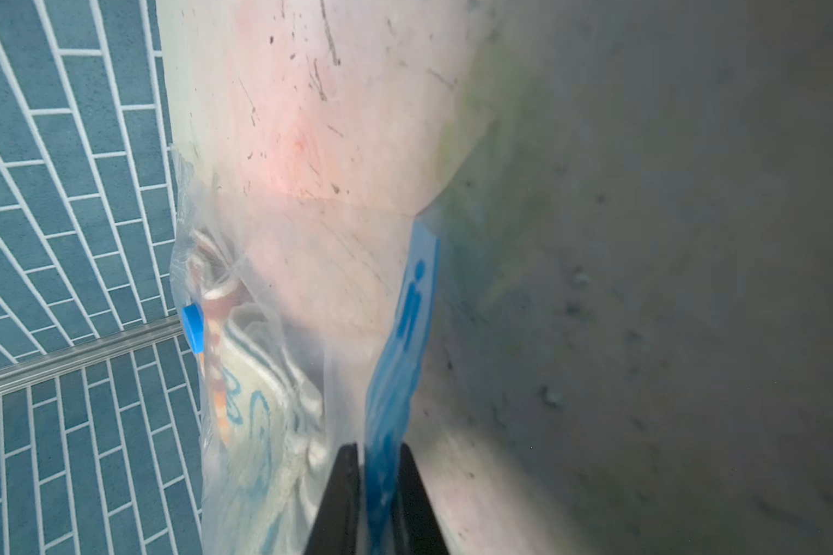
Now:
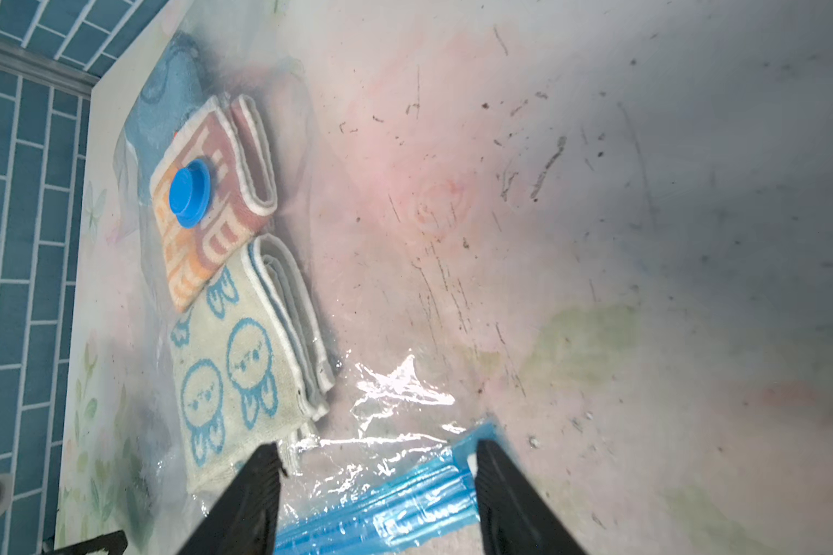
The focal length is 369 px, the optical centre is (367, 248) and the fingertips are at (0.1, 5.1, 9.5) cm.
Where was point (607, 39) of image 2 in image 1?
out of view
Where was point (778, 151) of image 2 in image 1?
out of view
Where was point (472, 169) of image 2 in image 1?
[297, 107]
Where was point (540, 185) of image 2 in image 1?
[332, 42]
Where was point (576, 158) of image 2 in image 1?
out of view
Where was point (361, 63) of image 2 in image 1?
[226, 123]
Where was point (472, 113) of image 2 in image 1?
[271, 59]
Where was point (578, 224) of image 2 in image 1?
[377, 25]
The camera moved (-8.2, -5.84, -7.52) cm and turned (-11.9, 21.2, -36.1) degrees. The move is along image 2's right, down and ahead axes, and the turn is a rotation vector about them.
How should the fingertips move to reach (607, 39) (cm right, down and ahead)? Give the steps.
In image 1: out of view, so can't triangulate
Depth by eye: about 15.7 cm
Right of the camera: about 10.2 cm
Down from the camera: about -8.3 cm
From the fingertips = (right, down, depth) - fingertips = (10.2, -8.3, 15.7) - (0.1, 5.1, 9.5) = (10.1, -13.4, 6.2) cm
Would closing now pinch that exact spot? no
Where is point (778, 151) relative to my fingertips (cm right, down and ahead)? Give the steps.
In image 1: out of view, so can't triangulate
Depth by eye: about 12.3 cm
Right of the camera = (x - centre x) * depth / focal length = (778 - 367) * 12.3 / 369 = 13.7 cm
Down from the camera = (y - centre y) * depth / focal length = (151 - 248) * 12.3 / 369 = -3.2 cm
From the fingertips = (right, down, depth) - fingertips = (13.7, -3.2, 12.3) - (0.1, 5.1, 9.5) = (13.6, -8.3, 2.8) cm
Would closing now pinch that exact spot? no
